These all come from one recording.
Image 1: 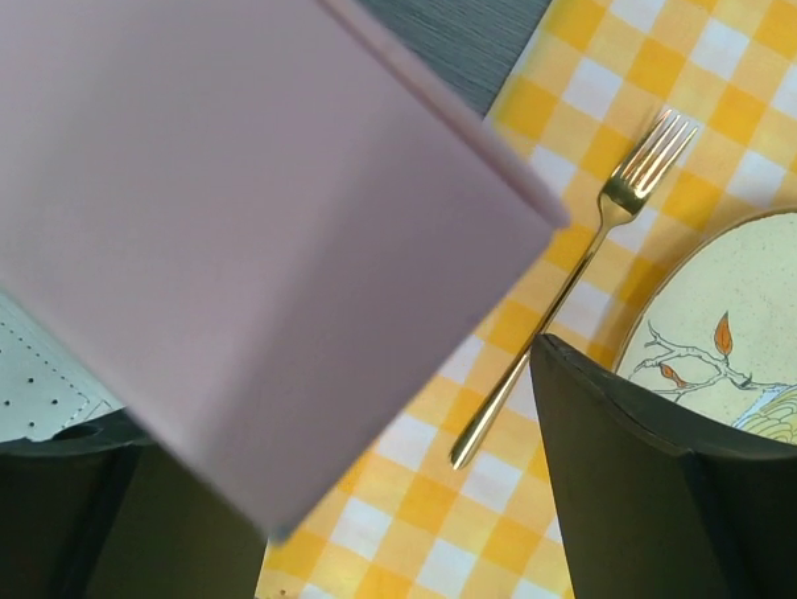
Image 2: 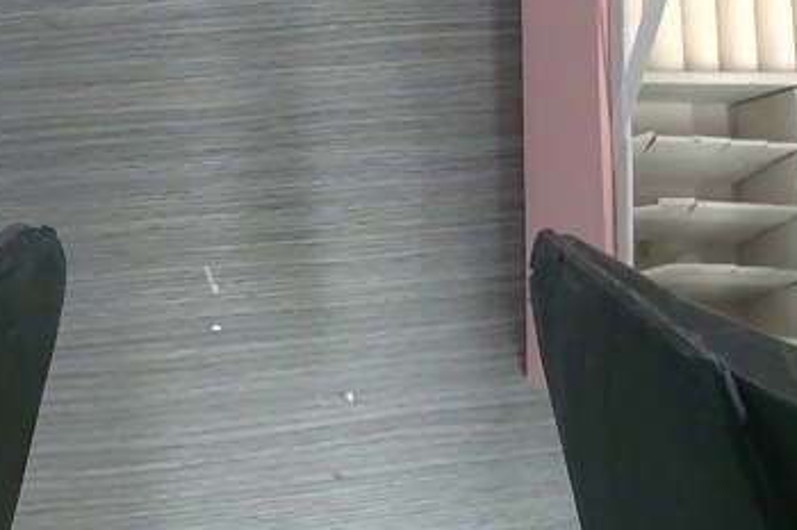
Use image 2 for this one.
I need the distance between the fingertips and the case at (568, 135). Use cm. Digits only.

17.3

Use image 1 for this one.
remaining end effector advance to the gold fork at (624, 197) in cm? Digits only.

12.7

